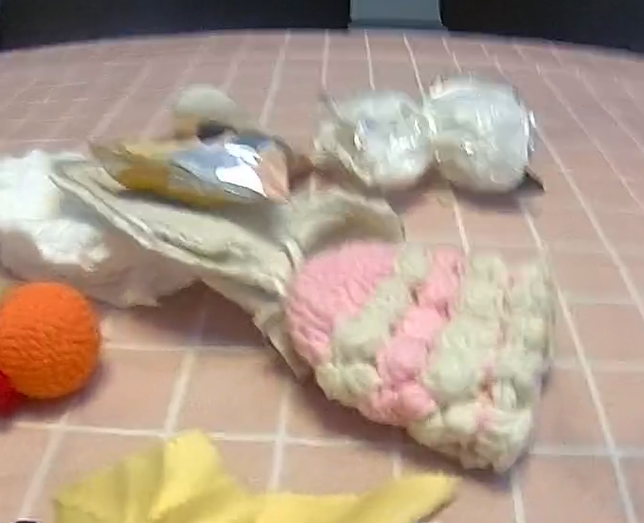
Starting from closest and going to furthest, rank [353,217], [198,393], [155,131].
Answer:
[198,393]
[353,217]
[155,131]

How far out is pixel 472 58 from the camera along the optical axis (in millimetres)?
623

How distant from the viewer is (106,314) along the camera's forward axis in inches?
11.38

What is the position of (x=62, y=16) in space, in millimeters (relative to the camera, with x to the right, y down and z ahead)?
(-284, -287, 739)

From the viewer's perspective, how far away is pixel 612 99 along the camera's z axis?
548mm

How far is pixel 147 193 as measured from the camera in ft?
1.04

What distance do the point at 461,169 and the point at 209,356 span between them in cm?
17.9

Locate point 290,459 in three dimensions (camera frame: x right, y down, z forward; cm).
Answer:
(-1.0, 6.3, 21.9)

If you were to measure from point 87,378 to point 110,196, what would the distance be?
0.09 m

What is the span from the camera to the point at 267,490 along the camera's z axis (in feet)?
0.68

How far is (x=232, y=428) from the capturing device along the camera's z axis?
0.23 m

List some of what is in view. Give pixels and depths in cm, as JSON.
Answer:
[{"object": "beige cloth", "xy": [222, 243], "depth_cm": 27.5}, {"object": "crumpled white tissue", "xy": [42, 229], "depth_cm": 28.3}, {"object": "shiny foil wrapper", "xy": [212, 172], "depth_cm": 30.8}]

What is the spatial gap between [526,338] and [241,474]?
107 millimetres

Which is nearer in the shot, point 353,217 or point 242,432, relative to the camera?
point 242,432

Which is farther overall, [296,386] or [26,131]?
[26,131]

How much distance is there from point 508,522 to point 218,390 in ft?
0.36

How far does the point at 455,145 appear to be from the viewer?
368 mm

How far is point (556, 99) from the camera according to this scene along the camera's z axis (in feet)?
1.76
